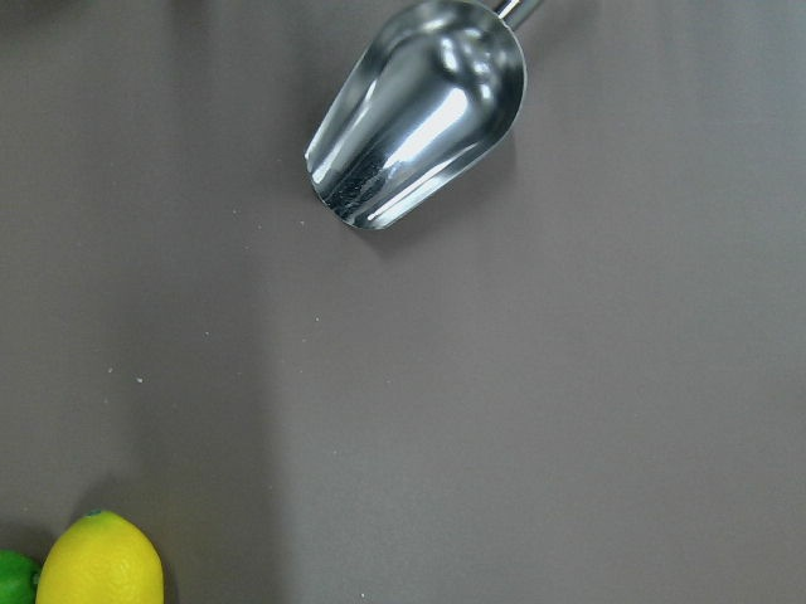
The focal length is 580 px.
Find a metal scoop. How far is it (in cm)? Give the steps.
Position in the image: (432, 95)
Endpoints: (365, 53), (491, 147)
Size in the image = √((491 - 365)² + (147 - 53)²) = 157 px
Actual size ≈ 9.3 cm
Distance = focal length × actual size / size in the image = 580 × 9.3 / 157 = 34.4 cm
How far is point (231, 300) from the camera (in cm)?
37.1
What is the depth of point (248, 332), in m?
0.371
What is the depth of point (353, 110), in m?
0.348
